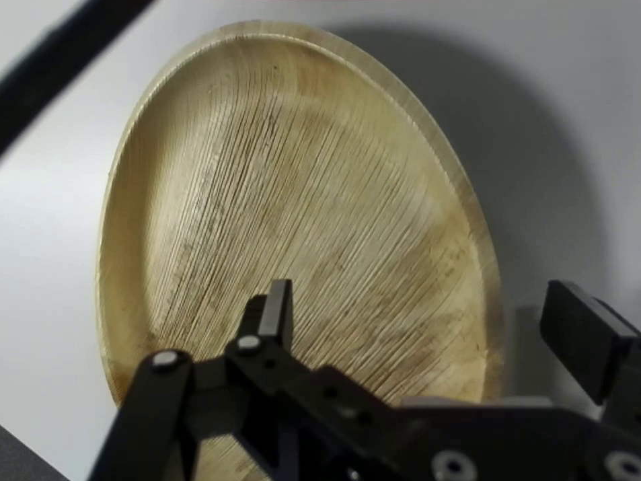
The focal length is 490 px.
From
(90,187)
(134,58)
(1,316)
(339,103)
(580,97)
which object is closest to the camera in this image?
(580,97)

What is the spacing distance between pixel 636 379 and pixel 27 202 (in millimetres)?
446

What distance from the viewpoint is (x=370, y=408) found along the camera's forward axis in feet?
0.291

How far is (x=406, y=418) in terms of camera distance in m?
0.086

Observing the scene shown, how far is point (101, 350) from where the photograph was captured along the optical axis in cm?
29.5

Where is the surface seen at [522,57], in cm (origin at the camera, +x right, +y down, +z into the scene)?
(7.9, -7.1, 19.1)

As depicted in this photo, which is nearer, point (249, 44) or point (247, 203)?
point (249, 44)

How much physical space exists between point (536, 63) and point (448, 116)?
0.039m

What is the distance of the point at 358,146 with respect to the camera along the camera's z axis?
0.703ft

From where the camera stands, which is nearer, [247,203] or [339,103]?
[339,103]

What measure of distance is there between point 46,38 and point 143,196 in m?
0.187

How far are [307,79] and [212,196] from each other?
0.281 ft

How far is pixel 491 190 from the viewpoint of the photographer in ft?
0.659

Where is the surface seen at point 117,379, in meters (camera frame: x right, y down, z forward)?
(-0.120, 0.082, 0.294)

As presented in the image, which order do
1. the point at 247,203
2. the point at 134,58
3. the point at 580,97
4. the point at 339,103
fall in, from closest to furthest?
the point at 580,97
the point at 339,103
the point at 247,203
the point at 134,58

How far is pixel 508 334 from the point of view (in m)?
0.200

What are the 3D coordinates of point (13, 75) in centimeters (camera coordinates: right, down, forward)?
(-24.8, -13.3, 40.6)

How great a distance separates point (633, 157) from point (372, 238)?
0.338 ft

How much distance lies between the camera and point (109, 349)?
0.294 m

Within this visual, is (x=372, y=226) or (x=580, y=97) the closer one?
(x=580, y=97)

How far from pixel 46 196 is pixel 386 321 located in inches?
12.35

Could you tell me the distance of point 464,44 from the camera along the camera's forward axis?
0.668 ft

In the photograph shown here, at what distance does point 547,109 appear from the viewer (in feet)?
0.614
